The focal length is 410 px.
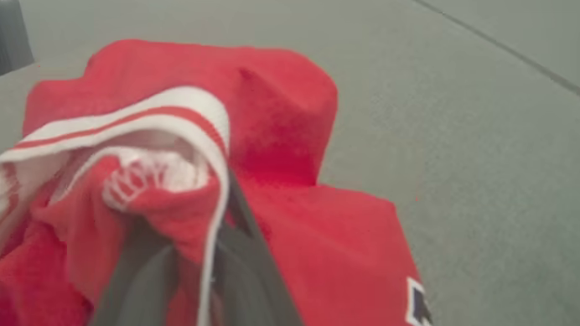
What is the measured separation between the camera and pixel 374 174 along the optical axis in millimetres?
320

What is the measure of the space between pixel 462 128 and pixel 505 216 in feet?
0.289

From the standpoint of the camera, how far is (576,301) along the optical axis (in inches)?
12.63

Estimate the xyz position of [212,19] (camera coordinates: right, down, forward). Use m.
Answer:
(-0.076, -0.143, 0.397)

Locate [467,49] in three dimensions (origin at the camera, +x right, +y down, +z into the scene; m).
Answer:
(0.198, -0.130, 0.507)

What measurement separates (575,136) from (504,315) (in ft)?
0.849

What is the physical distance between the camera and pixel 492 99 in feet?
1.488

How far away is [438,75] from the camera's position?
1.471ft

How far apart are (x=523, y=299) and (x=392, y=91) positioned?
0.613 ft

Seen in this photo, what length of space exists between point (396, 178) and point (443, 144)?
0.250ft

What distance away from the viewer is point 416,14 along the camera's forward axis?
20.75 inches

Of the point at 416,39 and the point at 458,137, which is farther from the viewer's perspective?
the point at 416,39

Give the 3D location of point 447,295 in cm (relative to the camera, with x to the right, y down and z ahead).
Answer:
(9.2, 7.8, 28.0)

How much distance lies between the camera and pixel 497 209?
350 millimetres

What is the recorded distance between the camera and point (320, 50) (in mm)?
407

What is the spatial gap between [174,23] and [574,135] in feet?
1.339

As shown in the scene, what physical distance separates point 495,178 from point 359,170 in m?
0.128

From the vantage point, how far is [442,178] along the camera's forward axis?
347mm

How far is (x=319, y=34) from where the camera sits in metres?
0.428

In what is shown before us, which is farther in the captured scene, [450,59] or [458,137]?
[450,59]
